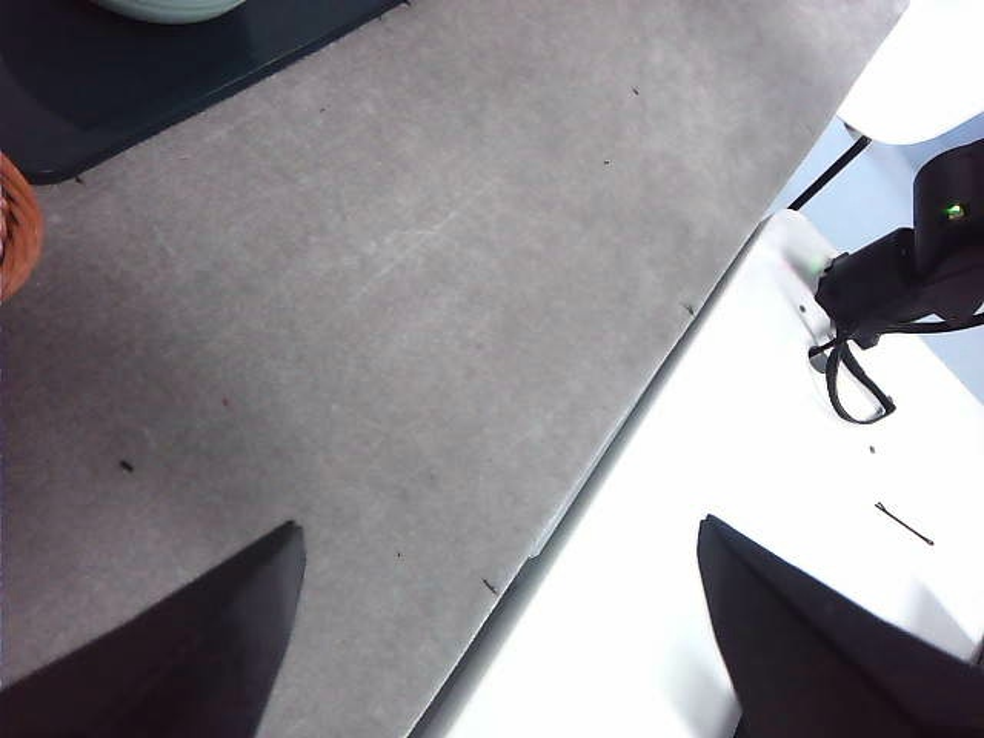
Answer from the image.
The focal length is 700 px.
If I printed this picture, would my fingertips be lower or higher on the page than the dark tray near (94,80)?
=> lower
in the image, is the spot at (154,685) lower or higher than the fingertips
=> lower
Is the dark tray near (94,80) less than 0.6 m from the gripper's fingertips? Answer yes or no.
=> yes
